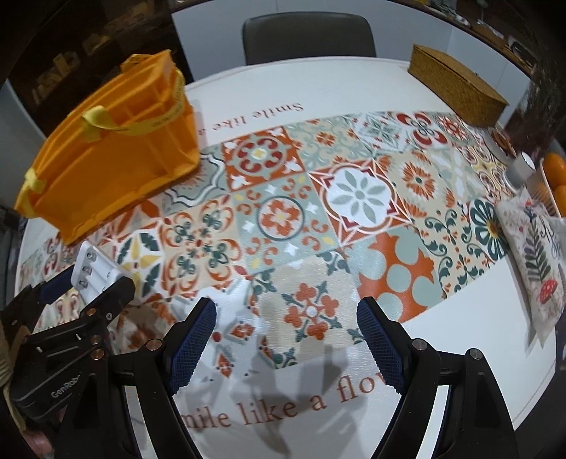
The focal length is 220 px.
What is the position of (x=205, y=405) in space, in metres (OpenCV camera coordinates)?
(-0.078, 0.159, 0.158)

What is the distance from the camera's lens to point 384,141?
0.268 meters

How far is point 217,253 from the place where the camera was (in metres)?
0.218

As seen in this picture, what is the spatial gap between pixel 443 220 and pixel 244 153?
0.886 feet

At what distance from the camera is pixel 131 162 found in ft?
0.670

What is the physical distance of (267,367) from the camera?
173 mm

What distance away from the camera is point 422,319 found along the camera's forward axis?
177 millimetres

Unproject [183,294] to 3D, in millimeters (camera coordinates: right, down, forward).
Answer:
(-106, 53, 203)

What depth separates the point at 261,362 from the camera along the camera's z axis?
0.574 ft

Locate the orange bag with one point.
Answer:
(105,155)

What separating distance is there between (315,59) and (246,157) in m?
0.396

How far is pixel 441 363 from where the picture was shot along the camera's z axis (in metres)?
0.057

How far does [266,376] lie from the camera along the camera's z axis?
16.9 cm

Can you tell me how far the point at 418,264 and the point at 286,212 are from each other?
0.152 meters

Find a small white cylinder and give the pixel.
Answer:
[520,169]

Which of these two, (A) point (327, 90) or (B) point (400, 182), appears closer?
(B) point (400, 182)

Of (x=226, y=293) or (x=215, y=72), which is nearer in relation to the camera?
(x=226, y=293)

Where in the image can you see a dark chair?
[307, 38]

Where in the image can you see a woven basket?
(456,84)

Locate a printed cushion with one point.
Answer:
(537, 261)

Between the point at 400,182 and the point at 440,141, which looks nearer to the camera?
the point at 400,182

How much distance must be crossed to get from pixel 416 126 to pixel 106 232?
1.717ft
